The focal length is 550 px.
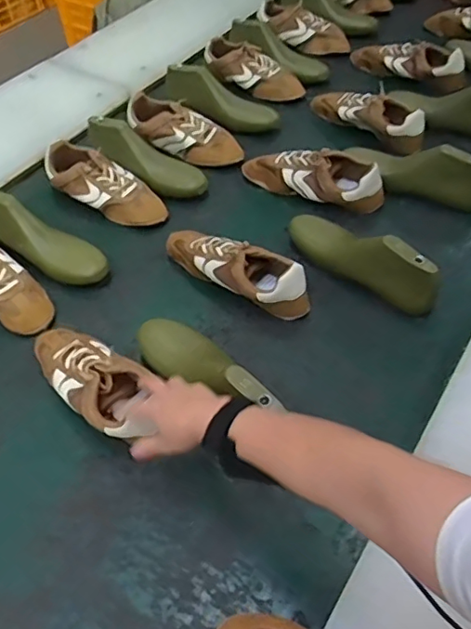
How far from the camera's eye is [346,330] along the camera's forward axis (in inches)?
32.68

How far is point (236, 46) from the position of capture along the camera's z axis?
1.292 metres

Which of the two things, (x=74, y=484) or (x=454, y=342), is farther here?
(x=454, y=342)

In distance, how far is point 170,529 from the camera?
65.3cm

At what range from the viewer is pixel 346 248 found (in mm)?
858

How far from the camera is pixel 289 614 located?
0.587 meters

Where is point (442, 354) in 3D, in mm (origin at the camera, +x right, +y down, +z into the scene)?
(311, 60, 823)

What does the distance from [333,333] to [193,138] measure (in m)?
0.508

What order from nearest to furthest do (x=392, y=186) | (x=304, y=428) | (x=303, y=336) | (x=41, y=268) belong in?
1. (x=304, y=428)
2. (x=303, y=336)
3. (x=41, y=268)
4. (x=392, y=186)

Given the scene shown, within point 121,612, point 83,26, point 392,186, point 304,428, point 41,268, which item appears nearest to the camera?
point 304,428

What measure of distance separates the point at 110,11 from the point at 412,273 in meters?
1.380

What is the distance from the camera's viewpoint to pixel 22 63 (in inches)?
78.26

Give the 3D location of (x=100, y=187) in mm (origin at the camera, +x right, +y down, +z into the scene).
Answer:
(-238, -225, 989)

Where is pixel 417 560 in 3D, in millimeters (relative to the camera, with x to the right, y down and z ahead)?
(120, 162, 357)

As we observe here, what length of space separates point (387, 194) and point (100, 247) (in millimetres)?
528

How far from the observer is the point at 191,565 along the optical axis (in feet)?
2.035

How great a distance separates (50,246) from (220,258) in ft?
0.931

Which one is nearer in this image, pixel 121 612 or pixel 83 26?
pixel 121 612

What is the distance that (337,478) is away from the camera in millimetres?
420

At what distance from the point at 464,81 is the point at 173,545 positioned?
1.227 m

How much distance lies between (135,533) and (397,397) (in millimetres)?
394

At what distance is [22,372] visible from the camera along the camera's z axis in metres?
0.784

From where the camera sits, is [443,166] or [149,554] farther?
[443,166]
